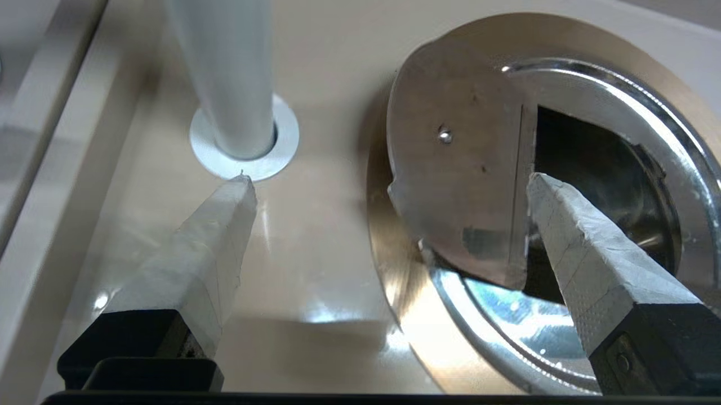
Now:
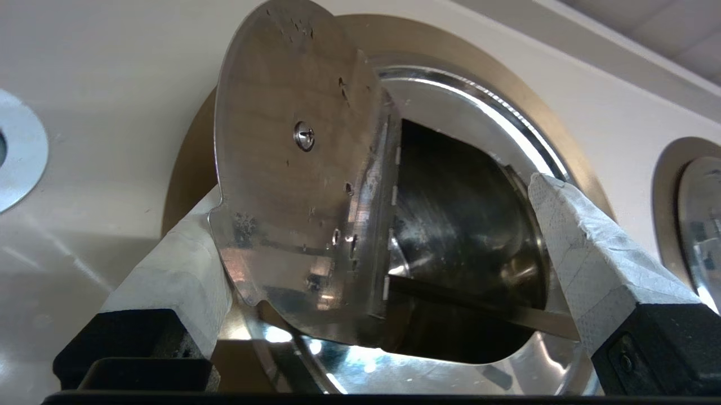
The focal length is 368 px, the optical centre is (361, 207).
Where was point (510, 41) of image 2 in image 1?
[648, 23]
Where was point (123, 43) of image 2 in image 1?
[332, 55]
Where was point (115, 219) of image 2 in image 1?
[338, 179]
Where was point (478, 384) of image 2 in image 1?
hidden
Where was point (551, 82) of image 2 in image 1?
[693, 61]
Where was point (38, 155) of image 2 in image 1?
[294, 135]
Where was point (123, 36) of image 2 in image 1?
[332, 49]
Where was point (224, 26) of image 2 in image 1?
[396, 35]
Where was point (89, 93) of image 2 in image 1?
[316, 92]
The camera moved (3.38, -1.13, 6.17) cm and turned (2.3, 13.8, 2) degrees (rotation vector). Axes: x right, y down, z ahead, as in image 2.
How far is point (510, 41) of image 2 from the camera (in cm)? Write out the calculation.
In image 1: (648, 23)
Lens distortion: small
With the camera's turn undone = (648, 23) rotated by (-2.3, -13.8, -2) degrees = (517, 57)
Shift in y = 57 − 41 = 16 px
Pixels from centre = 57 − 207 = -150 px
Depth = (focal length × move down − pixels from centre × move ahead) / shift = (368 × (-1.13) − (-150) × 6.17) / 16 = (-415.84 − (-925.5)) / 16 = 509.66 / 16 = 31.9 cm
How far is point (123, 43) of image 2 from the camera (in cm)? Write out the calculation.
In image 1: (332, 55)
Lens distortion: small
With the camera's turn undone = (332, 55) rotated by (-2.3, -13.8, -2) degrees = (235, 68)
Shift in x = 235 − 123 = 112 px
Pixels from centre = 235 − 361 = -126 px
Depth = (focal length × move right − pixels from centre × move ahead) / shift = (368 × 3.38 − (-126) × 6.17) / 112 = (1243.84 − (-777.42)) / 112 = 2021.26 / 112 = 18.0 cm
